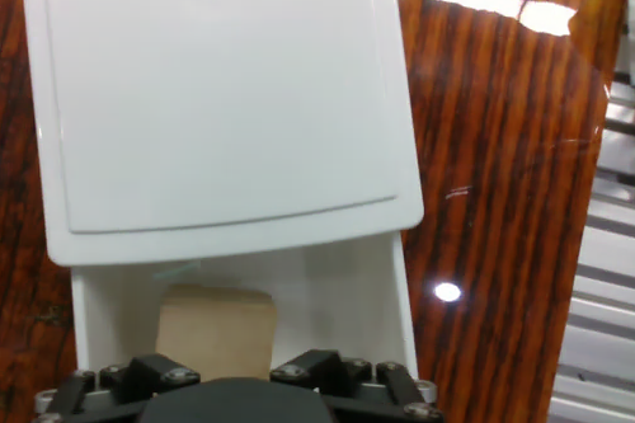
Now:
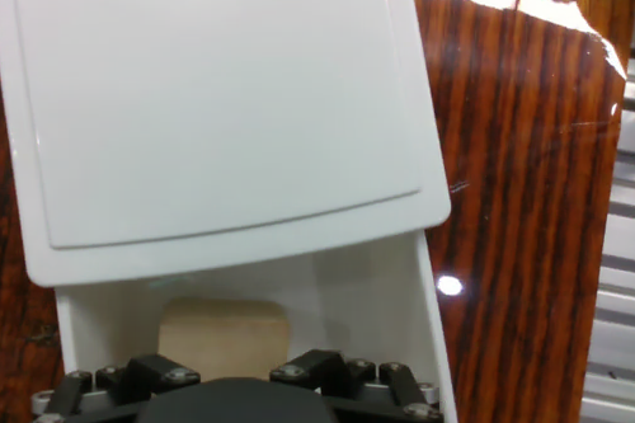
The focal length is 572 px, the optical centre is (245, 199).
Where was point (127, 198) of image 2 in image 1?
[139, 192]
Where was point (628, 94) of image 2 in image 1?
[610, 115]
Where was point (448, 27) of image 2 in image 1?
[443, 44]
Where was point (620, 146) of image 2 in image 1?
[600, 163]
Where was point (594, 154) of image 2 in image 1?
[575, 169]
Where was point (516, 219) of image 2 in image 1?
[498, 227]
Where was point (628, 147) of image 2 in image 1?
[608, 165]
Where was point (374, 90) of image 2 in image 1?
[360, 106]
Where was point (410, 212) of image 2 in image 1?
[387, 216]
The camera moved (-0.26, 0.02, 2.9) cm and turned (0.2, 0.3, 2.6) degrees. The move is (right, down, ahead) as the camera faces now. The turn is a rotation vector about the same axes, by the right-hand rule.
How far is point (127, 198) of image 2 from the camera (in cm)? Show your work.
Same point in image 1: (139, 192)
Lens distortion: small
With the camera's turn undone = (139, 192) rotated by (-0.2, -0.3, -2.6) degrees = (136, 199)
Parallax in x = 136 - 127 = 9 px, too small to triangulate
Depth by eye: about 21.8 cm
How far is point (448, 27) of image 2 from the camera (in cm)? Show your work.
Same point in image 1: (443, 44)
Lens distortion: small
With the camera's turn undone = (443, 44) rotated by (-0.2, -0.3, -2.6) degrees = (432, 38)
Parallax in x = 432 - 448 = -16 px
Pixels from centre = 432 - 245 = 187 px
Depth = (focal length * move right - pixels from centre * move ahead) / parallax = (572 * (-0.26) - 187 * 2.9) / (-16) = (-148.72 - 542.3) / (-16) = -691.02 / (-16) = 43.2 cm
